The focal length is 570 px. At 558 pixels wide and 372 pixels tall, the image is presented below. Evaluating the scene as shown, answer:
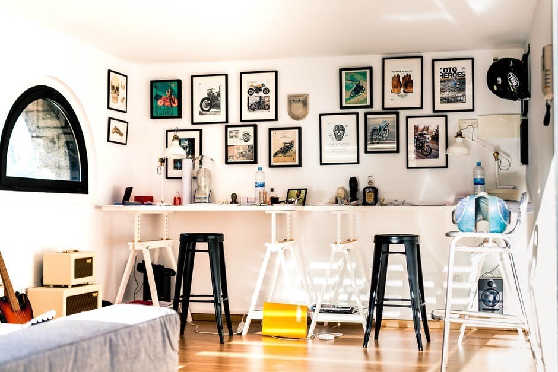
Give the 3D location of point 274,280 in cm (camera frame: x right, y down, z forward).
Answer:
(-4, 81, 493)

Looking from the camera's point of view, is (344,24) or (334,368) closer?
(334,368)

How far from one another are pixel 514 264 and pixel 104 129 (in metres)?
3.58

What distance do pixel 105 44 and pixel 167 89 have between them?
2.68ft

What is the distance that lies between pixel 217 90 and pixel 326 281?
2122 millimetres

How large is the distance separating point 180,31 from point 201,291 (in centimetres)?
238

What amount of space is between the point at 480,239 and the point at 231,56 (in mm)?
2732

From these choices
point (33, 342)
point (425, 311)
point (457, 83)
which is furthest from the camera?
point (457, 83)

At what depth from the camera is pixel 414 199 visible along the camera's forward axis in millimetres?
5051

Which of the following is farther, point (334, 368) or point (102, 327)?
point (334, 368)

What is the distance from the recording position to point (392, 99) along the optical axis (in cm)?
512

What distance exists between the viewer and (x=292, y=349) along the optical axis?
4035 mm

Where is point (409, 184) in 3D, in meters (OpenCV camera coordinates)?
(1.15, -0.02, 5.07)

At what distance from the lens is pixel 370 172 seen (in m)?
5.14

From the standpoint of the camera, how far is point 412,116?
509 cm

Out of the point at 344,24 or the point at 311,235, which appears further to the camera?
the point at 311,235

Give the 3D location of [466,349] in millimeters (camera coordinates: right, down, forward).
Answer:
(1323, 1153, 4059)

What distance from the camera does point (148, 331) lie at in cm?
157

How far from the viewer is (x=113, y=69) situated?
17.3 feet

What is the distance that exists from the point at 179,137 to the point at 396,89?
2076 millimetres

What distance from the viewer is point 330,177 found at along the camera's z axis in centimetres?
521

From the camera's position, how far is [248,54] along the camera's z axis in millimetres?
5207

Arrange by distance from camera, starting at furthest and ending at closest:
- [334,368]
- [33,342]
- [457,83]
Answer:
[457,83] → [334,368] → [33,342]
